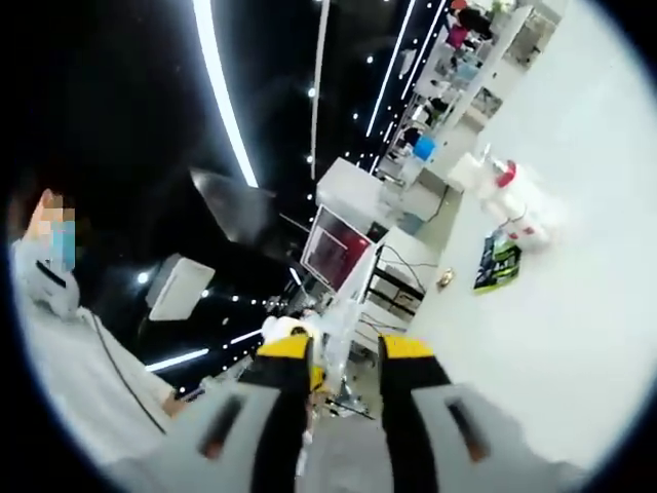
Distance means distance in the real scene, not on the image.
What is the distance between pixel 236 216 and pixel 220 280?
3396 mm

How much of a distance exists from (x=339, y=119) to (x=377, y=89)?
53.52 inches

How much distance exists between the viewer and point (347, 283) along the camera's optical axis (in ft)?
2.631

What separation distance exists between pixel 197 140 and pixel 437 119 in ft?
14.881

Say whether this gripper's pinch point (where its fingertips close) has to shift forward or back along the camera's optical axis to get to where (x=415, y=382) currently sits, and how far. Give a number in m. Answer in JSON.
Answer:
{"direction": "back", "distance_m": 0.061}

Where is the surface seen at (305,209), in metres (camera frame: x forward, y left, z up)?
(5.044, 0.898, 0.749)

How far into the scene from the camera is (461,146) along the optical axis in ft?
7.369

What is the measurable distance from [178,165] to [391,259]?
2.375 meters

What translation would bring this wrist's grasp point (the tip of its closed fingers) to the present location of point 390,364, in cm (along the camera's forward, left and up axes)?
(-4.7, -1.0, 0.1)

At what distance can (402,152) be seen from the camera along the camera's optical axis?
460.5 centimetres

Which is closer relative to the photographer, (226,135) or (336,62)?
(226,135)

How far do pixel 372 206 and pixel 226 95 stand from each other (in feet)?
11.875

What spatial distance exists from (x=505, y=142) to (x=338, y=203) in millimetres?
4251

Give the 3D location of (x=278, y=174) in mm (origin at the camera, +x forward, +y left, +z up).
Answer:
(3417, 1094, 1127)

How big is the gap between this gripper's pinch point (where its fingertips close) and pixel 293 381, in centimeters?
6.9

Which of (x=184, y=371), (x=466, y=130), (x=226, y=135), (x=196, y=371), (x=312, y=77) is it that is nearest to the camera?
(x=226, y=135)

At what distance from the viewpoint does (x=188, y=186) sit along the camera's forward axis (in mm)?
1861

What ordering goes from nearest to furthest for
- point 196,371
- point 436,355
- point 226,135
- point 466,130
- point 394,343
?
point 394,343, point 436,355, point 226,135, point 466,130, point 196,371

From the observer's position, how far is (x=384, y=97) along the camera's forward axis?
427.4 cm

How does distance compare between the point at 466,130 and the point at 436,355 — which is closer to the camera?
the point at 436,355

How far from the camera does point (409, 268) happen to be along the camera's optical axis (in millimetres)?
2028

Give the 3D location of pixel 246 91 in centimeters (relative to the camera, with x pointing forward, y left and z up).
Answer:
(178.9, 107.2, 165.6)

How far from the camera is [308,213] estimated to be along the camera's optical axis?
510.7 centimetres

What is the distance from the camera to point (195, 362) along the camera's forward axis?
12.798 feet

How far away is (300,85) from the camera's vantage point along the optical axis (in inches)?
92.74

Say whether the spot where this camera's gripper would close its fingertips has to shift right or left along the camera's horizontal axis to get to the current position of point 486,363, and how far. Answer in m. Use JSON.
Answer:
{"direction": "right", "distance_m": 0.192}

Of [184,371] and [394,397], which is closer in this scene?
[394,397]
